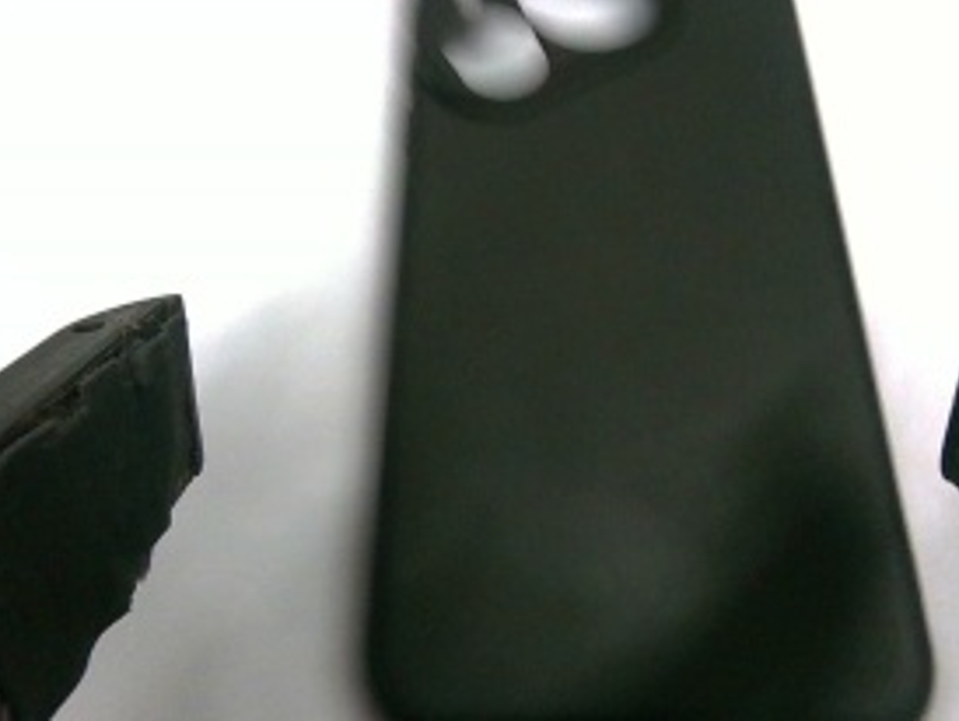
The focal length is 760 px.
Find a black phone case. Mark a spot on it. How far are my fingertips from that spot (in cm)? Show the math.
Where the fingertips would meet: at (565, 352), depth ~ 11.4 cm
Black phone case: at (642, 561), depth ~ 10.5 cm
Ahead = object depth - fingertip depth = 10.5 - 11.4 = -0.9 cm
Right of the fingertips ~ 1.0 cm
Down from the fingertips ~ 2.8 cm
Total distance = sqrt(ahead**2 + right**2 + down**2) = sqrt((-0.9)**2 + 1.0**2 + 2.8**2) = 3.1 cm
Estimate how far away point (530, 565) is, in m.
0.103
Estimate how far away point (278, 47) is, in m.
0.174
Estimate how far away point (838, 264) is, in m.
0.145
